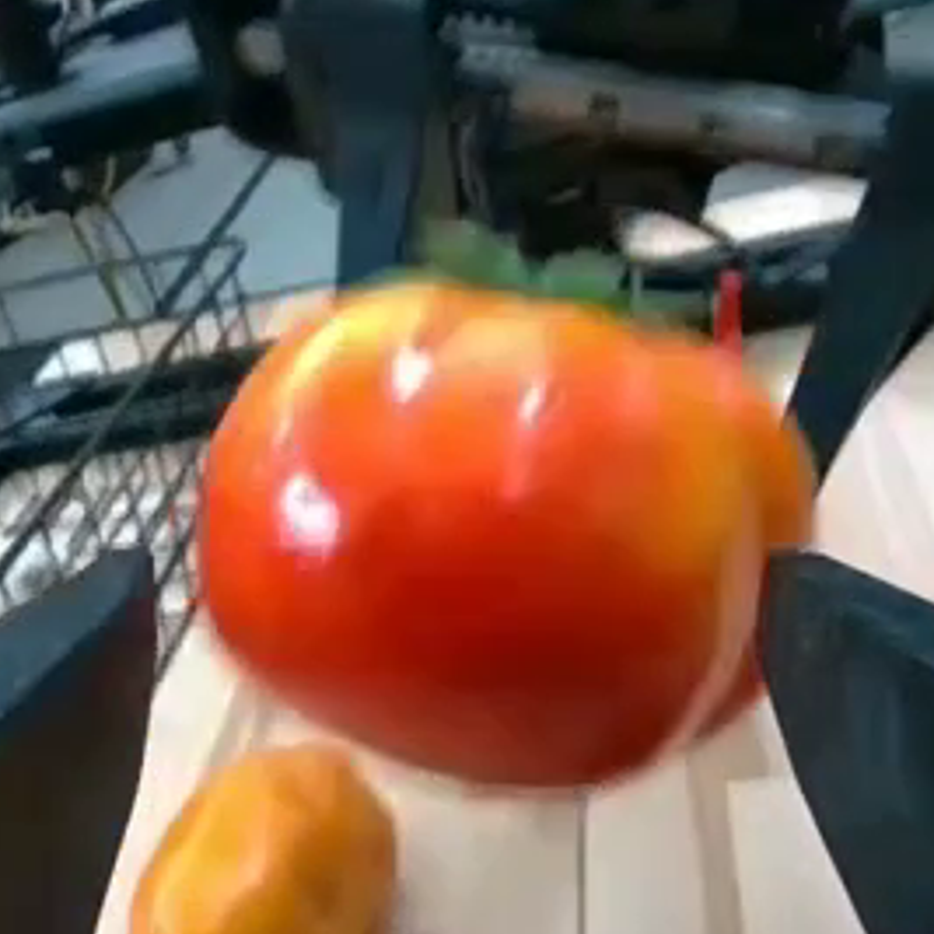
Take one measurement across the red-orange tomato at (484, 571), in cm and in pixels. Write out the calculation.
Real size ≈ 5.5 cm
Edges: (428, 768), (561, 304)
Size in the image = √((561 − 428)² + (768 − 304)²) = 483 px
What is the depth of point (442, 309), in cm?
13.0
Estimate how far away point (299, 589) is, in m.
0.12
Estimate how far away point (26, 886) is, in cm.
7.6
